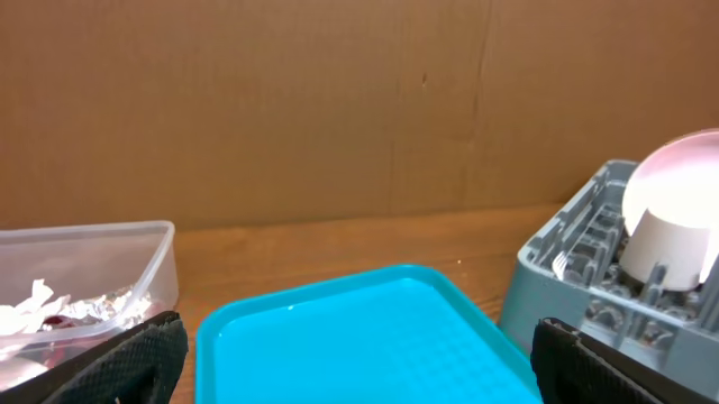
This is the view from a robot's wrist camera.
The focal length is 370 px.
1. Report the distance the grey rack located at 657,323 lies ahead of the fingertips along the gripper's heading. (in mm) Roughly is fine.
approximately 149 millimeters
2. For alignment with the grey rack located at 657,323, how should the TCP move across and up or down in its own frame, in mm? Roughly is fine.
240 millimeters to the right, 144 millimeters down
